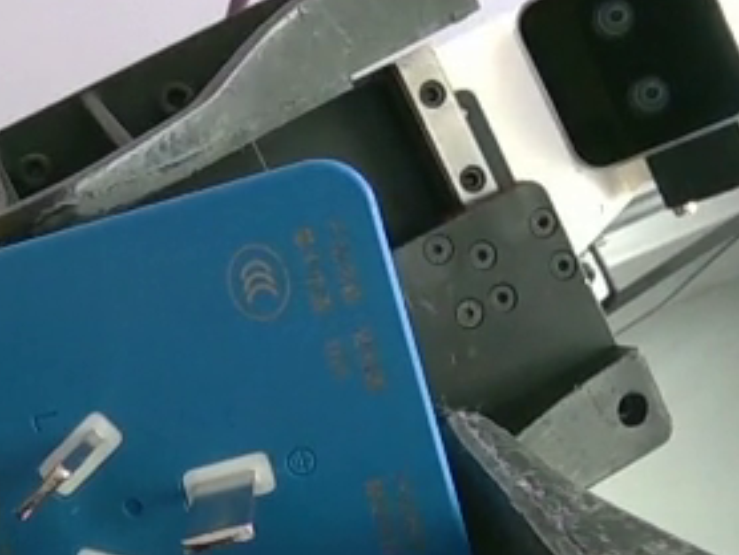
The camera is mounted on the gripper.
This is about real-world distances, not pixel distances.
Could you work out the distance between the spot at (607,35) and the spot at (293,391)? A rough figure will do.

15 cm

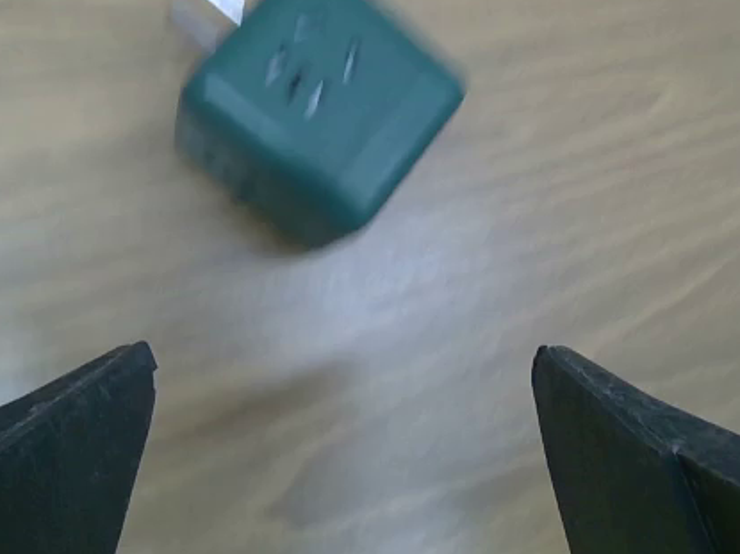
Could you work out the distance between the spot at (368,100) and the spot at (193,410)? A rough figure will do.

11 cm

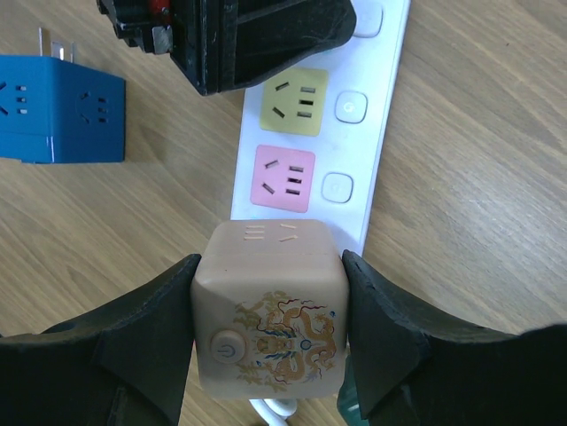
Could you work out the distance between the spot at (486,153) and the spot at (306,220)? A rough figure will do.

11 cm

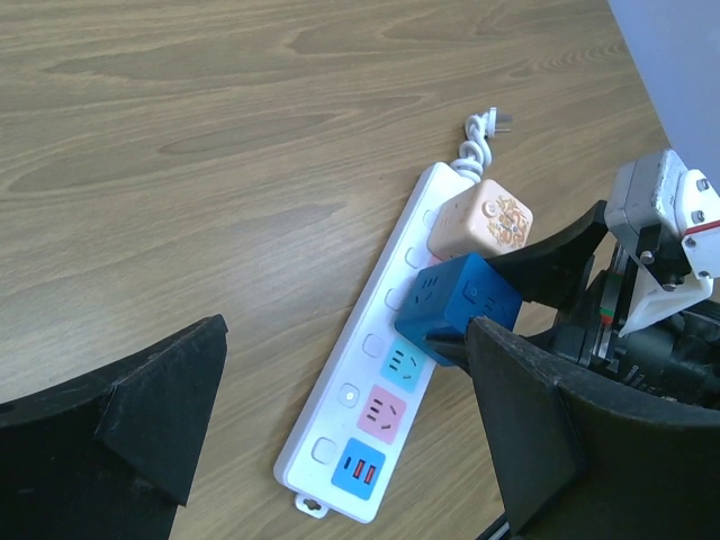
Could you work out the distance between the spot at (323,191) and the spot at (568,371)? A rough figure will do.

31 cm

